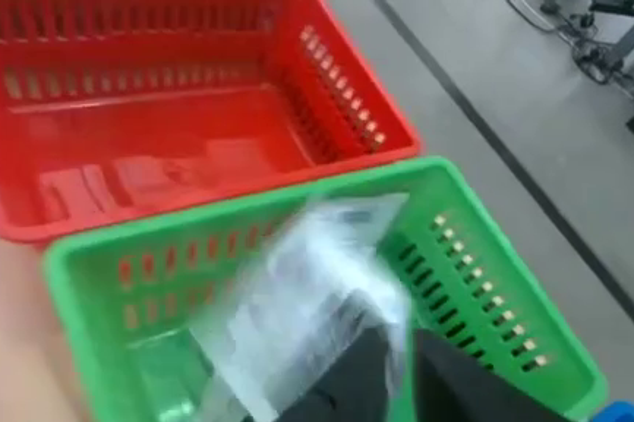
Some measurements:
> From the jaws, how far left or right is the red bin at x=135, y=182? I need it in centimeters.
11 centimeters left
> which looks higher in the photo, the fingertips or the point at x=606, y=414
the fingertips
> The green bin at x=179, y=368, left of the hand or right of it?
left
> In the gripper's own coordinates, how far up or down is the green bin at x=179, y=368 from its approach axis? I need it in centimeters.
4 centimeters down
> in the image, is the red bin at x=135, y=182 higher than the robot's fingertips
yes
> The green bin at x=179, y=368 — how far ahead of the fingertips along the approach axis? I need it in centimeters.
6 centimeters
